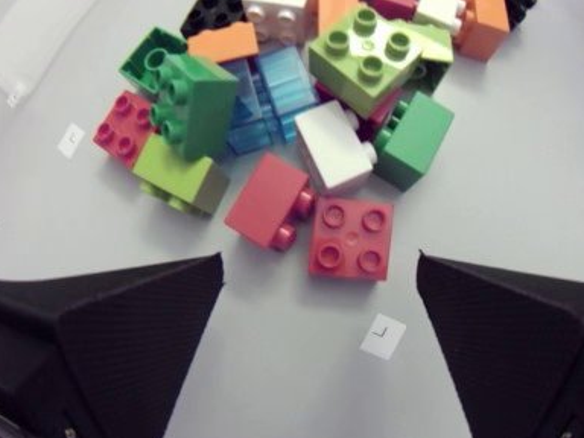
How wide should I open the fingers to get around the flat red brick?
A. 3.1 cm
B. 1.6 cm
A
